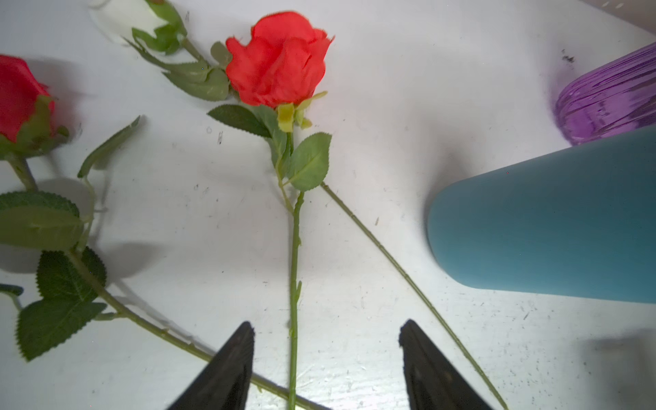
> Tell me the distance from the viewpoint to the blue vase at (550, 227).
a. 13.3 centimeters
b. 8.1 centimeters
a
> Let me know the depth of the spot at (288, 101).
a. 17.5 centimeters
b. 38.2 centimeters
a
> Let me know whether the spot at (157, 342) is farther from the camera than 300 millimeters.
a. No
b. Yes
a
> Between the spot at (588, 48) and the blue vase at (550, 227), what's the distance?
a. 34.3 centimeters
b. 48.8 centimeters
b
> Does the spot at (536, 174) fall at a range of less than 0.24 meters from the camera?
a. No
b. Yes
b
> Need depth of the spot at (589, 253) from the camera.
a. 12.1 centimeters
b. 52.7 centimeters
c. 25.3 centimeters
a
